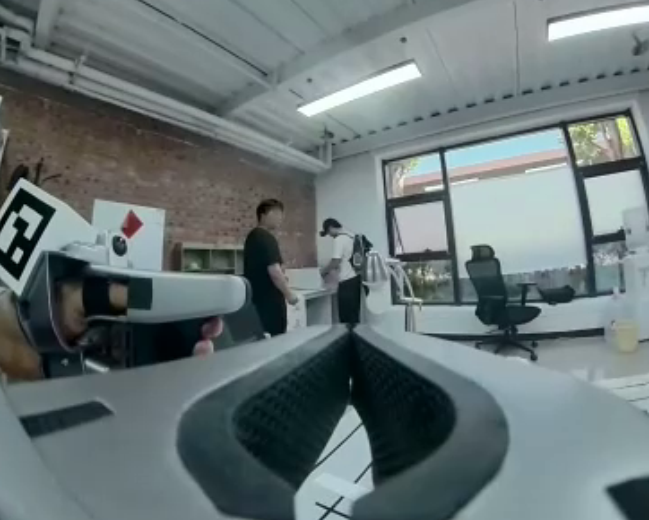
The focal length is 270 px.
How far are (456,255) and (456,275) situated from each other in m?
0.255

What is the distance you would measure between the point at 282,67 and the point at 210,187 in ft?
4.924

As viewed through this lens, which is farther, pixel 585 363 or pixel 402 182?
pixel 402 182

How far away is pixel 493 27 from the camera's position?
1.365 m

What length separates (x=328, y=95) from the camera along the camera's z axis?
2004 millimetres

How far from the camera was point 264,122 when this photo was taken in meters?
3.100

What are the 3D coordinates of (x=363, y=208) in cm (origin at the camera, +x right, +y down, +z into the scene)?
(55.6, -73.2, 382.9)

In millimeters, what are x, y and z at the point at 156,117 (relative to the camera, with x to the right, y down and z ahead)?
(-1623, -1246, 2119)

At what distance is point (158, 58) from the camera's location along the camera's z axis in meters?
1.787

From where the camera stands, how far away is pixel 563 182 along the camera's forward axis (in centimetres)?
240.0

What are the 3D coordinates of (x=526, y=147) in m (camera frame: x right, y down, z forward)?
(2.533, -1.306, 2.619)

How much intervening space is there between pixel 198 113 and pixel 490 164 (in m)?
3.485

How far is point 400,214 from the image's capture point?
3.711 meters

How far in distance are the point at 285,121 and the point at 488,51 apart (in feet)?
8.011

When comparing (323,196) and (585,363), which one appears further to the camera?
(323,196)

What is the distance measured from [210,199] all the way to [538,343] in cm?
384.1

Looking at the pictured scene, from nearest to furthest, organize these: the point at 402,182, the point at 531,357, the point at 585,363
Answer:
the point at 585,363 < the point at 531,357 < the point at 402,182

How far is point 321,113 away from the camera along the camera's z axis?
2937 mm

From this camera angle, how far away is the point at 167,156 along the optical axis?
2443 mm

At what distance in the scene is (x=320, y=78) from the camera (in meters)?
2.217

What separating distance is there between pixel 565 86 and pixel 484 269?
2373mm

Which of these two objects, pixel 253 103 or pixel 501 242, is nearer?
pixel 253 103

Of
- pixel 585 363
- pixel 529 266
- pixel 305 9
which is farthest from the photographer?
pixel 529 266
